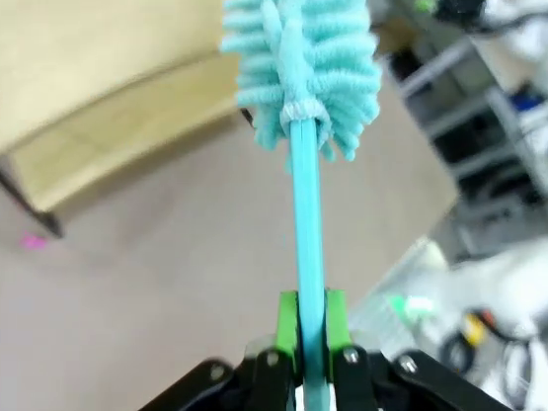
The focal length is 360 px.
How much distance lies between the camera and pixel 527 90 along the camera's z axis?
152.3 cm

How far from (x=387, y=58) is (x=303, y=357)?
2.231 m

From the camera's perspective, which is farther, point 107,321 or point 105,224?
point 105,224

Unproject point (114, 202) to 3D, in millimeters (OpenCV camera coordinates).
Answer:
(-260, -6, 544)

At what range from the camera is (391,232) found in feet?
2.410

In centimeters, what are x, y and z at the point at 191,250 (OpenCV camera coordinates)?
(-13.6, 7.3, 57.4)

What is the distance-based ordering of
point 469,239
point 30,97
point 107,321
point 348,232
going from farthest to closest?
point 469,239 > point 348,232 > point 107,321 > point 30,97

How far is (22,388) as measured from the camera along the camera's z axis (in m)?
0.409

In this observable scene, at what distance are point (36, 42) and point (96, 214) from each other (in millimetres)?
348

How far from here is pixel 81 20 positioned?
24.4 centimetres

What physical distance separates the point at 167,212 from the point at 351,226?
35.2 cm

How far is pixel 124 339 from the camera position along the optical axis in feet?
1.634

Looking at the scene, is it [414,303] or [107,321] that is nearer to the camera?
[107,321]

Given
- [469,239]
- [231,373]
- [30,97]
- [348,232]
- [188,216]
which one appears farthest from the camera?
[469,239]

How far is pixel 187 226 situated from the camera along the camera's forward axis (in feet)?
1.904

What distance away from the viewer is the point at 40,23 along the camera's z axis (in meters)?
0.230

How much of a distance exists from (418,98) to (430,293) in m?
1.780

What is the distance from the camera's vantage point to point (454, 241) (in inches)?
78.92

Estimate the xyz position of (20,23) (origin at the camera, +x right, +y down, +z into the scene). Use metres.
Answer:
(-0.219, -0.155, 0.222)

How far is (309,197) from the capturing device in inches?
5.03

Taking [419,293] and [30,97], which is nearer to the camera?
[30,97]

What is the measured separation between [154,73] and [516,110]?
181.2cm

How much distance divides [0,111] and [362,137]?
0.696 meters
